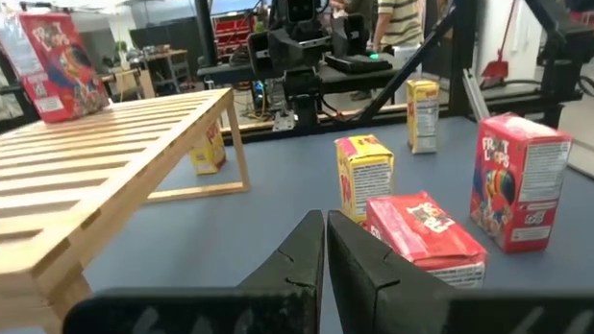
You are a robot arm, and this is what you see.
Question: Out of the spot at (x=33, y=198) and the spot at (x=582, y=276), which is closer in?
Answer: spot at (x=33, y=198)

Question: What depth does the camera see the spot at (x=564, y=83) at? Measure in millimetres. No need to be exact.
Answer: 718

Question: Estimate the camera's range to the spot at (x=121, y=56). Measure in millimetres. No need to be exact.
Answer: 4643

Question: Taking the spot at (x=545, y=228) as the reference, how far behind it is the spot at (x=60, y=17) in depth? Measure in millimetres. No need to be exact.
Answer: 85

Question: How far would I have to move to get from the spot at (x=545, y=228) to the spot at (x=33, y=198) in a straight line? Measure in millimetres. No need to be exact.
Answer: 413

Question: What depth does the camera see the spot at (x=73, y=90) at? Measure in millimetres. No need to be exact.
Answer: 389

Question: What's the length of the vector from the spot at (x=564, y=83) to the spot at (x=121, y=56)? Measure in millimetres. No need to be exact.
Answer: 5307

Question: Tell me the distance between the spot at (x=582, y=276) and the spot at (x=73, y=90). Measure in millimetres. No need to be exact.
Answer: 584

